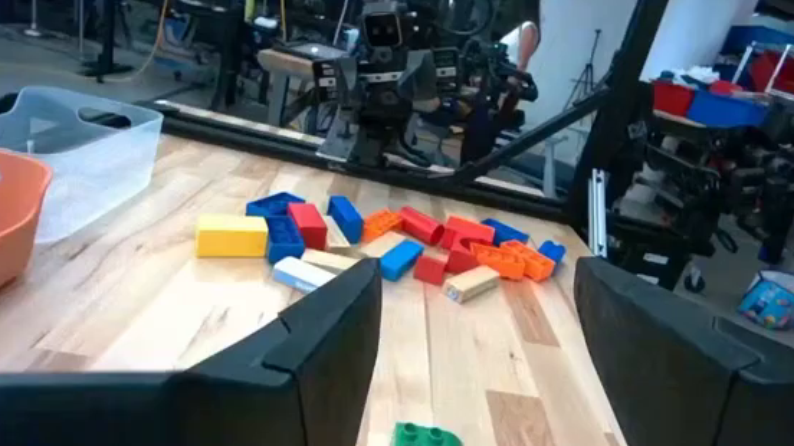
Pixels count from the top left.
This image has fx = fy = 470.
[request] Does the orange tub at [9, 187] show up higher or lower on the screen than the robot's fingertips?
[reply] higher
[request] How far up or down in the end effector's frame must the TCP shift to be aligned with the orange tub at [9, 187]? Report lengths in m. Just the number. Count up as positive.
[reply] -0.043
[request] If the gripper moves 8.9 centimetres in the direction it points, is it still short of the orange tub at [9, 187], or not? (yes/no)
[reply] yes
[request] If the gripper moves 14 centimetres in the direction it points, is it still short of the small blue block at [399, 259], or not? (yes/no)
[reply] yes
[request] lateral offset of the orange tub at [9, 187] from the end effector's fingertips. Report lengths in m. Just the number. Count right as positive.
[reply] -0.297
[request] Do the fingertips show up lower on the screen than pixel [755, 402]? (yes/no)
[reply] no
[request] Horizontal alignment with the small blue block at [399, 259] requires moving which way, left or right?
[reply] left
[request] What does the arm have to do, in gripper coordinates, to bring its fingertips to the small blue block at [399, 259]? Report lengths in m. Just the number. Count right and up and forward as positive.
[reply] -0.044, -0.142, 0.286
